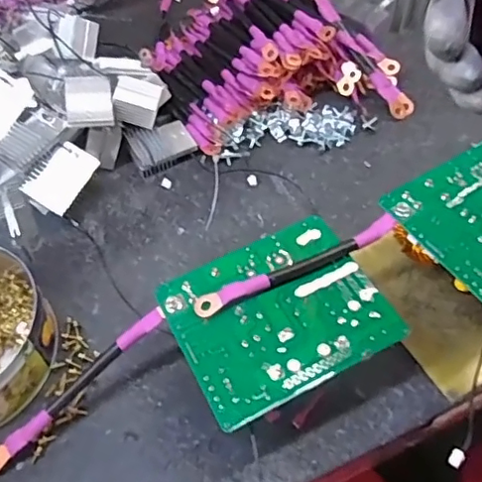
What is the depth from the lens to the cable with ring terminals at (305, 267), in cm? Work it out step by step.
Opposite edges: (195, 311), (396, 221)
Real size across the view ~ 17.0 cm
Size in pixels = sqrt((396 - 195)**2 + (311 - 221)**2) = 220 px
Focal length ~ 560 px
Distance = focal length * real size / size in pixels = 560 * 17.0 / 220 = 43.3 cm
